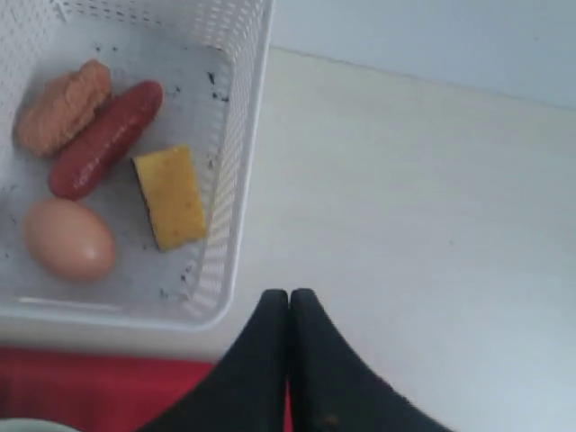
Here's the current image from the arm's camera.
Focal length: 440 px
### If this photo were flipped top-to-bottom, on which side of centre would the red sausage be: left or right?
Left.

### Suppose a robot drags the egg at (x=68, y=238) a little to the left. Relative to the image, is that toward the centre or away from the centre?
Away from the centre.

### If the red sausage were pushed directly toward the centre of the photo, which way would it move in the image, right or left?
Right.

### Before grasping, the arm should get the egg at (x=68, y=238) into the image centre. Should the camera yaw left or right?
Left.

